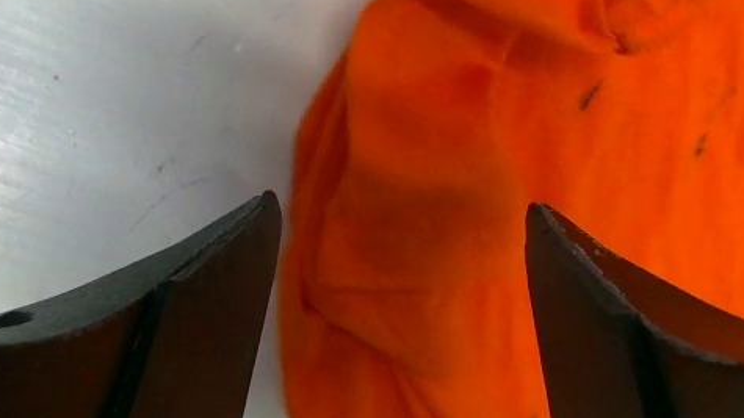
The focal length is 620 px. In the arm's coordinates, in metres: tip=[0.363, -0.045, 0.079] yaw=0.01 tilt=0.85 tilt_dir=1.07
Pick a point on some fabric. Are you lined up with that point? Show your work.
Fabric: at (735, 54)
Going straight down, the gripper lands at: (327, 171)
Gap right in the image ≈ 0.200 m
Gap up in the image ≈ 0.037 m
Image right, in the arm's axes = (cos(yaw), sin(yaw)) = (cos(0.01), sin(0.01)) = (1.000, 0.010)
Image up, in the arm's axes = (-sin(yaw), cos(yaw)) = (-0.010, 1.000)
Move = gap right × image right + gap up × image up = 0.200 × (1.000, 0.010) + 0.037 × (-0.010, 1.000) = (0.200, 0.039) m
New position = tip + move = (0.363, -0.045) + (0.200, 0.039) = (0.563, -0.006) m
Length of the move = √(0.200² + 0.039²) = 0.204 m
Lined up (within 0.02 m)? 0.204 ≥ 0.02, so no
